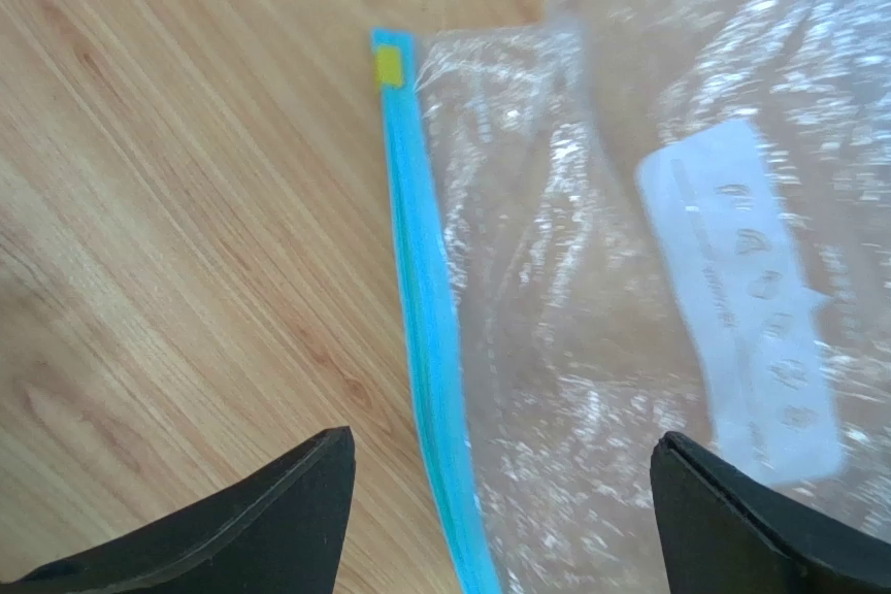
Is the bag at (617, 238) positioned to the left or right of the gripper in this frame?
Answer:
right
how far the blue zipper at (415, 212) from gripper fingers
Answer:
126 mm
